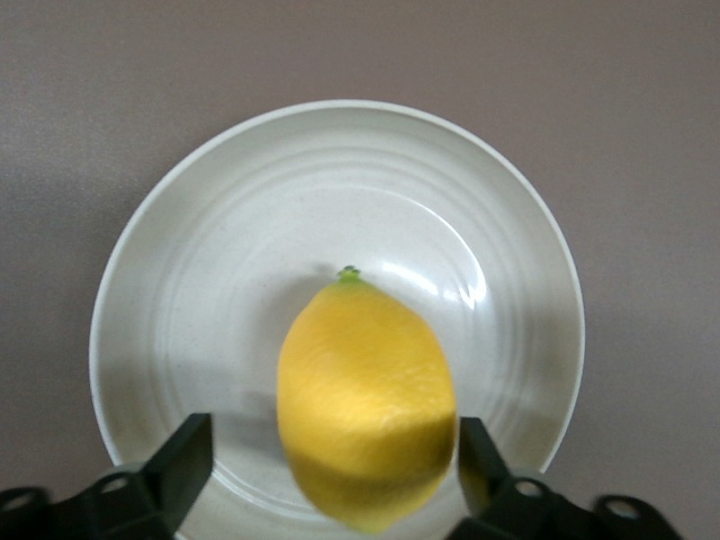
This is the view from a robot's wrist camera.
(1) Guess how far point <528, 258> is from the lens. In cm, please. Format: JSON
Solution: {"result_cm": 19.0}
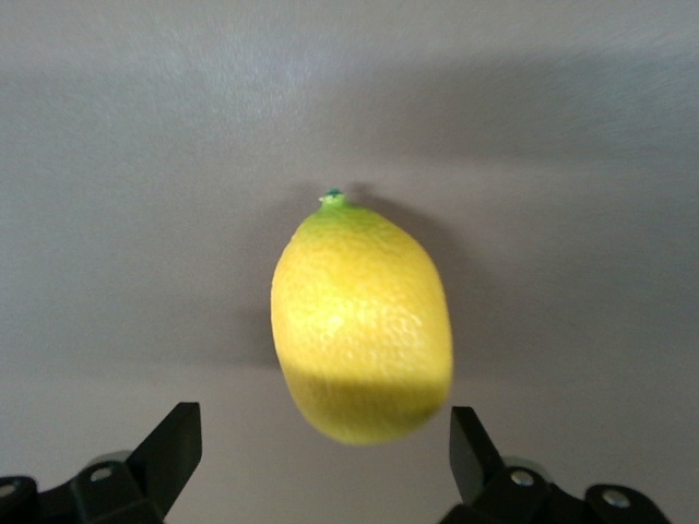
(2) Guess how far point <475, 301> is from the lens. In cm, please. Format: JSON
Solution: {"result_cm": 17.7}
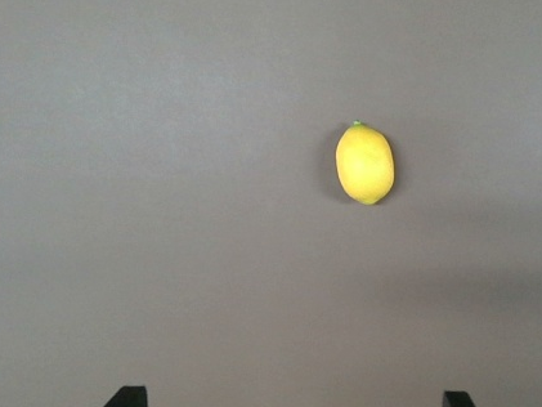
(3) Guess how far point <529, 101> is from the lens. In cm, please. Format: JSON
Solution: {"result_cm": 54.9}
